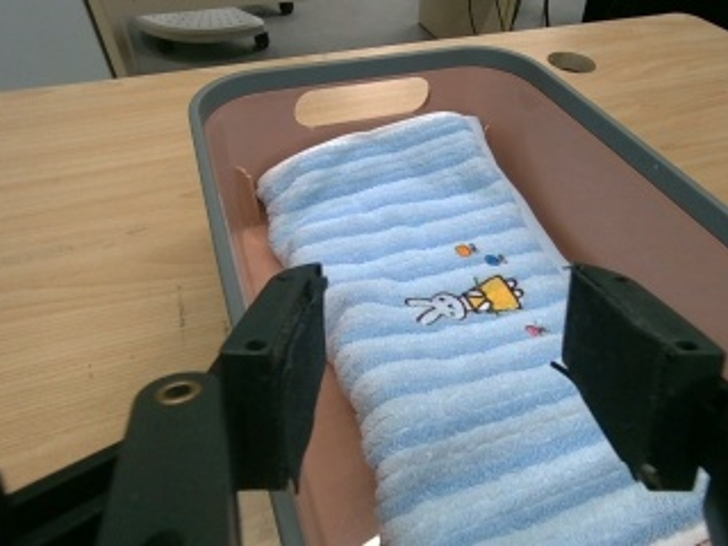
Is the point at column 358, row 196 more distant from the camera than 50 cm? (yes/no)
No.

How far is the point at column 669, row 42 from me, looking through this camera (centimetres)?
53.1 cm.

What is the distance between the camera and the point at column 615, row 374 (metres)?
0.081 m.

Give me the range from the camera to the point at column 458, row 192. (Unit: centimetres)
28.5 cm.

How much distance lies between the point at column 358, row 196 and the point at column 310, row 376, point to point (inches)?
8.1 in.

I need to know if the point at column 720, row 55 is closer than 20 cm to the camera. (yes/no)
No.

